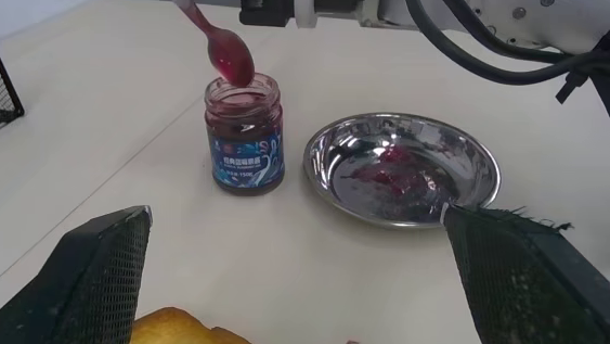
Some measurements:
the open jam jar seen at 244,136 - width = 53 mm
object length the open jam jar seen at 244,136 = 80 mm
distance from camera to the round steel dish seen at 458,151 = 326 mm
